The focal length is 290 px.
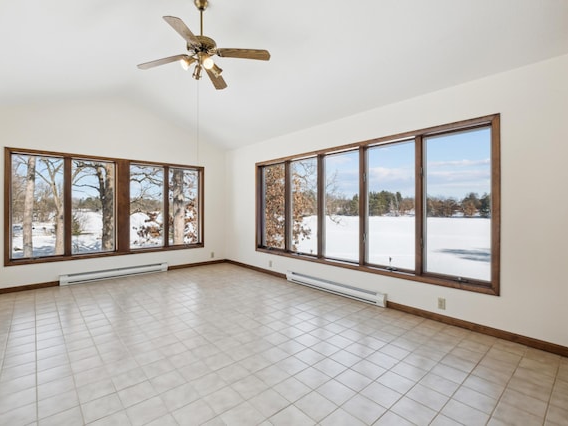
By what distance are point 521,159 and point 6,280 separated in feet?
23.1

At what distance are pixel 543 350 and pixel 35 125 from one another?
7.27 metres

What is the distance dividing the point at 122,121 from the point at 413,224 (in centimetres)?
542

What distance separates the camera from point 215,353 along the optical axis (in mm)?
2681

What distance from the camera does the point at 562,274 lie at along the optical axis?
2.77 metres

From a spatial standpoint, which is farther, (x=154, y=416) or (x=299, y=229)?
(x=299, y=229)

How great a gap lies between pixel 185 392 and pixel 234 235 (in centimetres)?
477

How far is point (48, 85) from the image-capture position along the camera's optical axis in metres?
4.01

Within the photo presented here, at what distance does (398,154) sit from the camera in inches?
160

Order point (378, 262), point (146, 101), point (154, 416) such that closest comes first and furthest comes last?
1. point (154, 416)
2. point (378, 262)
3. point (146, 101)

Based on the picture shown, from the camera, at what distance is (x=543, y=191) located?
2.86 metres

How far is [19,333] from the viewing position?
2.98 m

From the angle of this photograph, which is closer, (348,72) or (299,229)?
(348,72)

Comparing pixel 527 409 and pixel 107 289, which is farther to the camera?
pixel 107 289

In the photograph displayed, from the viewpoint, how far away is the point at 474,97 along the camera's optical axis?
10.7 ft

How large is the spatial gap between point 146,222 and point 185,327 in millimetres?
3369

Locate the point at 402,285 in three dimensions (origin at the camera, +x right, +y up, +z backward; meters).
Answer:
(1.53, -0.95, -3.84)

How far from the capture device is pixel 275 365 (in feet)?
8.20

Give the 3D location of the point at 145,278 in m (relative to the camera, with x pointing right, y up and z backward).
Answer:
(-2.65, -1.25, -5.37)

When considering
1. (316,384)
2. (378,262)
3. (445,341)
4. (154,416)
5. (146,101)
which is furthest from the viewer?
(146,101)

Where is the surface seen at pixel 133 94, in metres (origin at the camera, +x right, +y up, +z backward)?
(-2.78, 2.18, -5.19)

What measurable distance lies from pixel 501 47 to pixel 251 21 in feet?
7.89

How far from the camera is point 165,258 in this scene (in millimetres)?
6046
